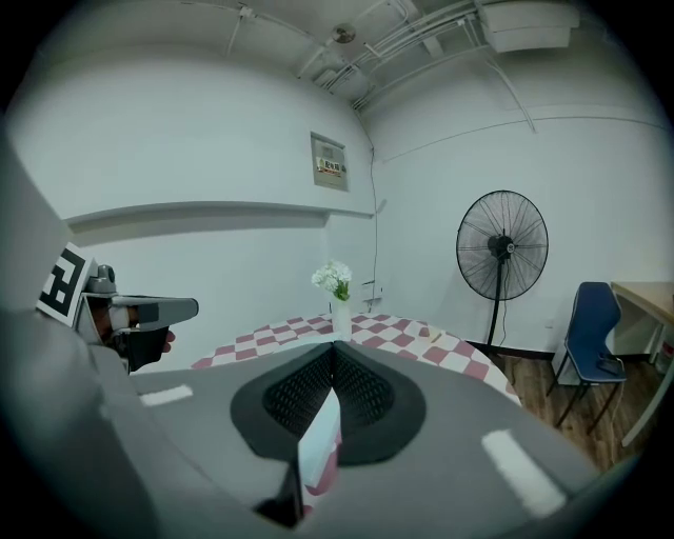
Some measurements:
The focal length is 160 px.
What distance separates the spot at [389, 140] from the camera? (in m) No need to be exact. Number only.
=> 1.5
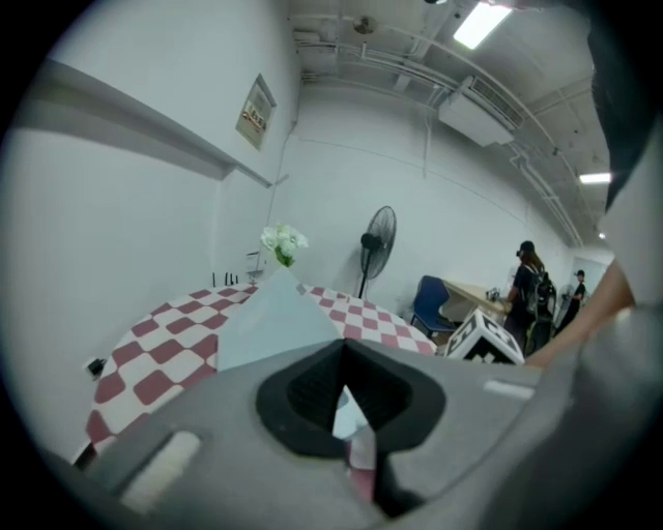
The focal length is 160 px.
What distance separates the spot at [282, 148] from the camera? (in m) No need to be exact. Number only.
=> 1.5
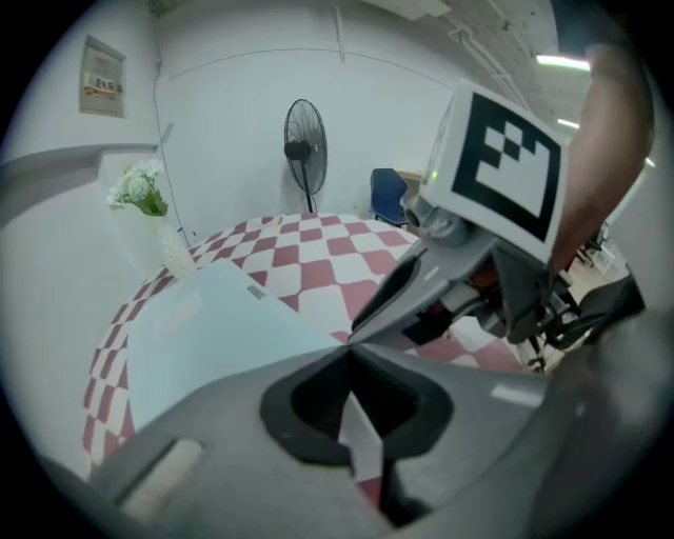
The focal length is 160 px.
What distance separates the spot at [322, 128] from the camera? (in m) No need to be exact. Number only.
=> 1.1
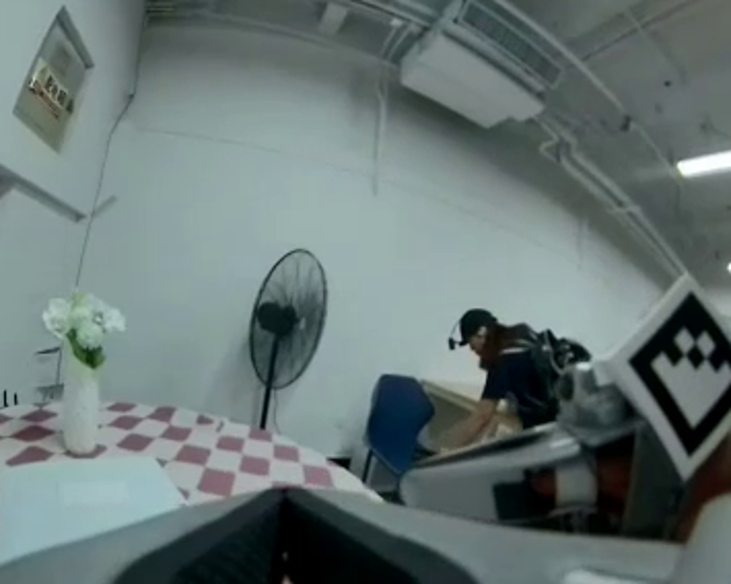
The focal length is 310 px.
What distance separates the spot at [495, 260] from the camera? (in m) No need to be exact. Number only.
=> 2.6
